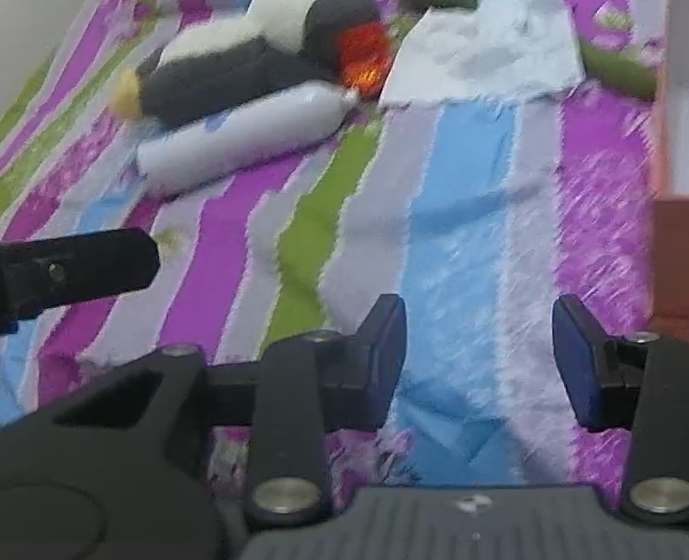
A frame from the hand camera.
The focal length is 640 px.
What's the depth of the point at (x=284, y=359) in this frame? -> 97 millimeters
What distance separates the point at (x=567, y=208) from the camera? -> 446 millimeters
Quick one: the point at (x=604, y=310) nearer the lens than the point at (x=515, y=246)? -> yep
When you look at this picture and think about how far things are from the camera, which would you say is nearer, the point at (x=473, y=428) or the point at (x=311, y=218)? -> the point at (x=473, y=428)
